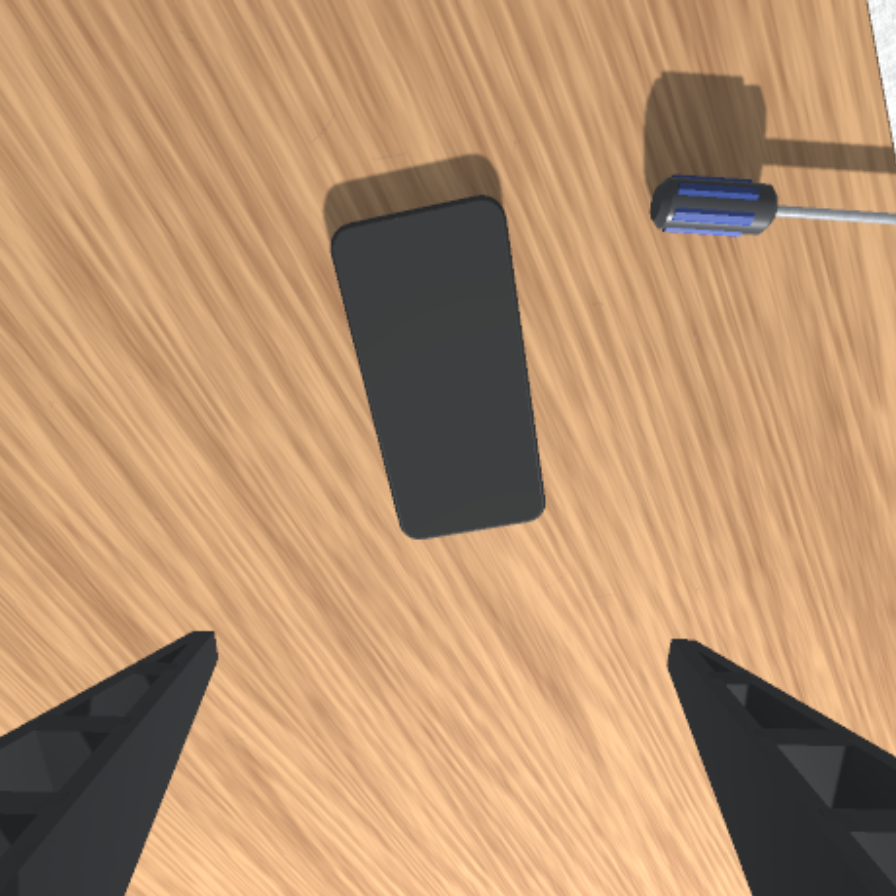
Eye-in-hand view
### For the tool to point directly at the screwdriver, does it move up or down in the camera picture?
Up.

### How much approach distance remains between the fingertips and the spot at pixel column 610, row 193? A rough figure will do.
19 centimeters.

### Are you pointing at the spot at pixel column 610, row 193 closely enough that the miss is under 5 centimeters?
Nope.

